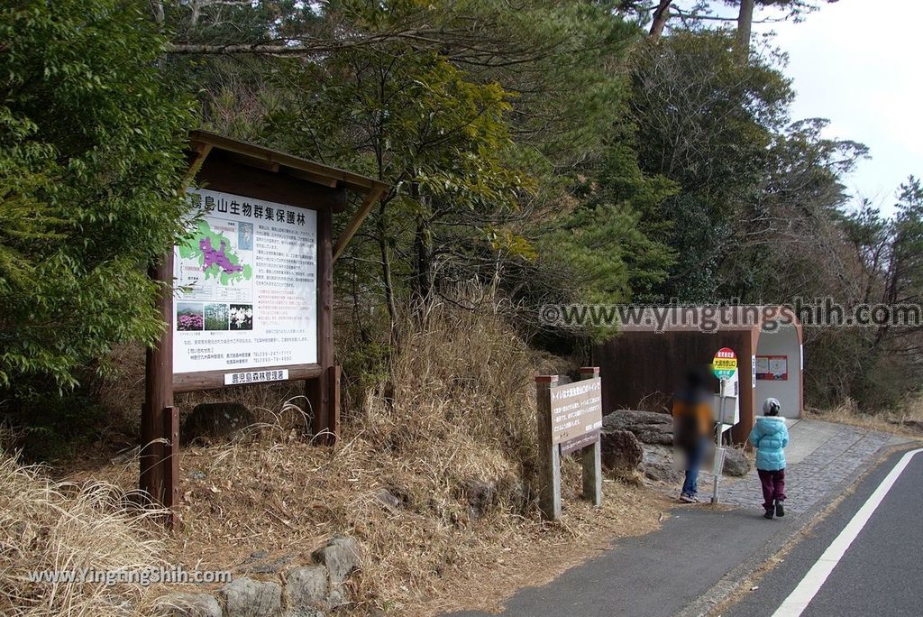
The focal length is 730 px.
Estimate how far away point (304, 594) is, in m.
4.71
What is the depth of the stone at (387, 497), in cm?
622.3
